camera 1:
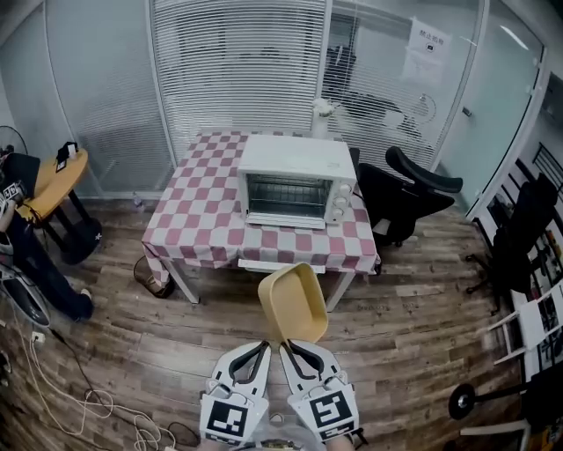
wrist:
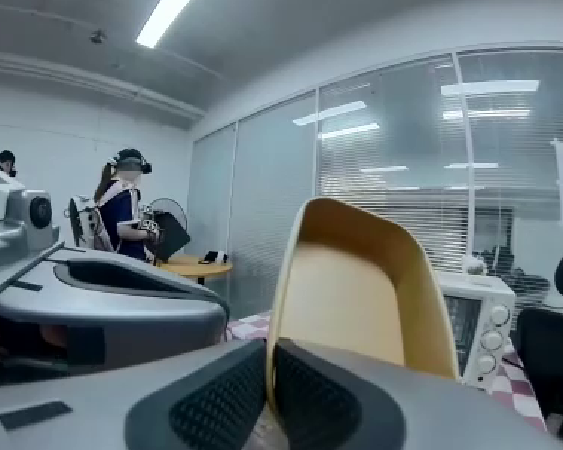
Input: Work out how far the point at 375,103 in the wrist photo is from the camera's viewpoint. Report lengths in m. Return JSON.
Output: {"estimate_m": 1.43}
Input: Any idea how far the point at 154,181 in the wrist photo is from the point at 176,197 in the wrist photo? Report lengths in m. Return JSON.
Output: {"estimate_m": 0.38}
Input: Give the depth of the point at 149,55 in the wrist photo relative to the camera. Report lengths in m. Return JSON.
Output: {"estimate_m": 2.27}
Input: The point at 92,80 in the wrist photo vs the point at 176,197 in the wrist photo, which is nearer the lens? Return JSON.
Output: {"estimate": "point at 92,80 in the wrist photo"}
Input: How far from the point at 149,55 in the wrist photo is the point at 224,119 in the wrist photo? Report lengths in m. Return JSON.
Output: {"estimate_m": 1.40}
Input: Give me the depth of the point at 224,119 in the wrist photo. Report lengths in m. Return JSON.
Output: {"estimate_m": 2.60}
